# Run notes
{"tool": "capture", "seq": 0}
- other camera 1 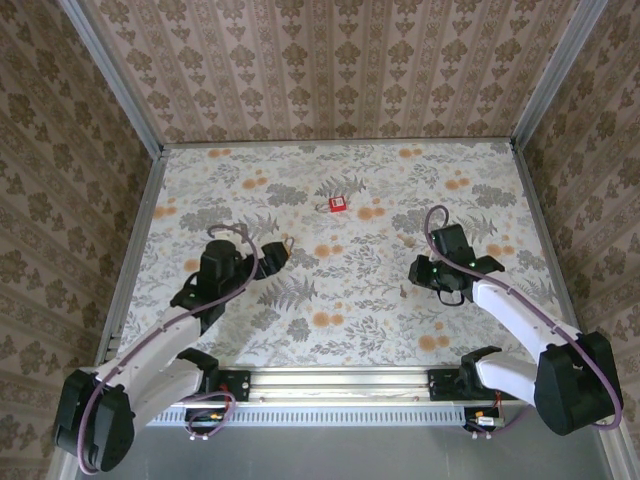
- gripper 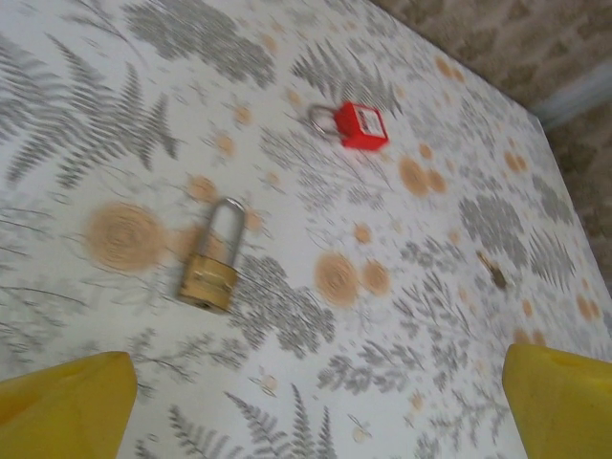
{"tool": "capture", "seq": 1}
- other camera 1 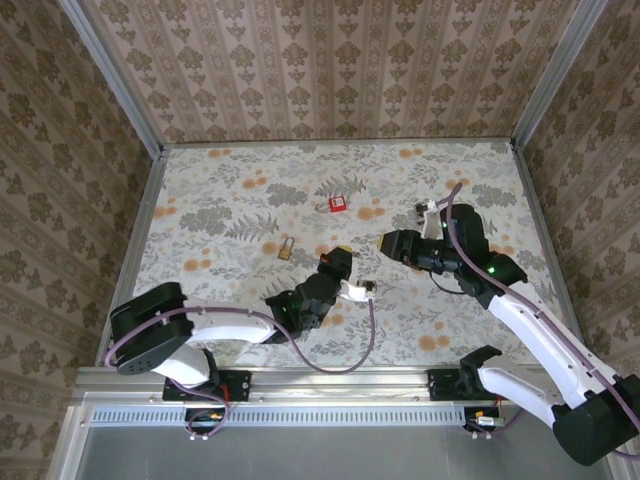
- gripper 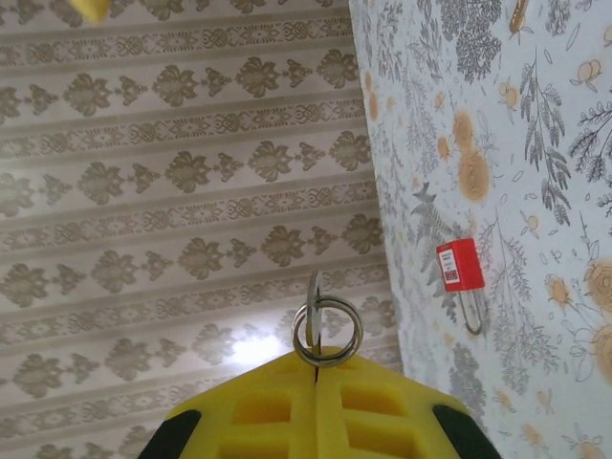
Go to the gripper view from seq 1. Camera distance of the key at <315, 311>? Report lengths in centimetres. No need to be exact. Somewhere near 7 centimeters.
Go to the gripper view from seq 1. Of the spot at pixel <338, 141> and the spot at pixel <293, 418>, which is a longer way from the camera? The spot at pixel <338, 141> is deeper.
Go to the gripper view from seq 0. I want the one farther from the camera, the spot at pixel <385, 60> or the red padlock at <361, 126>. It's the spot at pixel <385, 60>.
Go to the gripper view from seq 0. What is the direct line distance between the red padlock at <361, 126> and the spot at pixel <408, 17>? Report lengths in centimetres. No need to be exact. Estimated: 35 centimeters.
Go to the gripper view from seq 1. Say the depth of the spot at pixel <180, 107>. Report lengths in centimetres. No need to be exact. Approximately 60 centimeters.
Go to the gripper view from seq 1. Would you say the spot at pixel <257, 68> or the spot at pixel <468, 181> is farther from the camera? Probably the spot at pixel <257, 68>.
